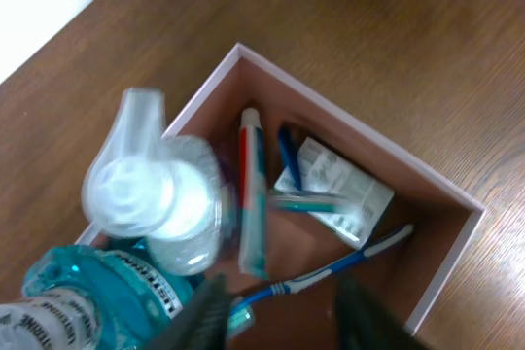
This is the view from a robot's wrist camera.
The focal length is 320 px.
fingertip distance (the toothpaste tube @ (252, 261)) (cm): 14
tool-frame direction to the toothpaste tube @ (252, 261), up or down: down
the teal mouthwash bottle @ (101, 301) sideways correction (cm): left: 8
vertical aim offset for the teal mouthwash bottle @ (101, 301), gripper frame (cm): down: 4
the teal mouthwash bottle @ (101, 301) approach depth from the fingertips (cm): 3
